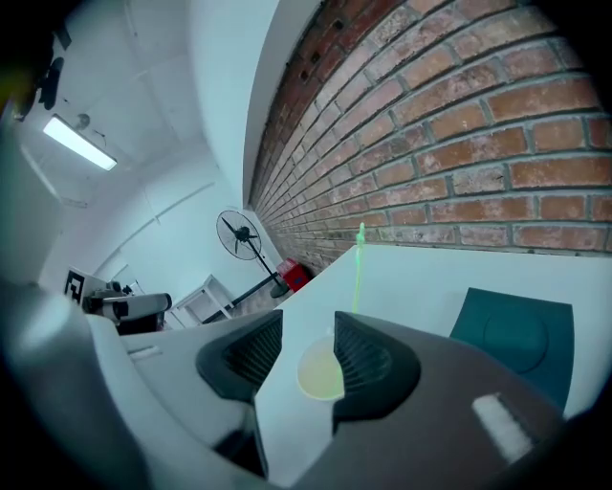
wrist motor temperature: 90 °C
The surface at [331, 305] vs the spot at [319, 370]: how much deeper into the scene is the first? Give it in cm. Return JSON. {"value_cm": 14.7}
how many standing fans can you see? There is one standing fan.
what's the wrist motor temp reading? 90 °C
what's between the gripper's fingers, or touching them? A pale, round-ended object
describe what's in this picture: A gripper with two black ribbed fingers is over a white surface next to a brick wall, with a dark teal square item on the right and a fan and a red object in the background.
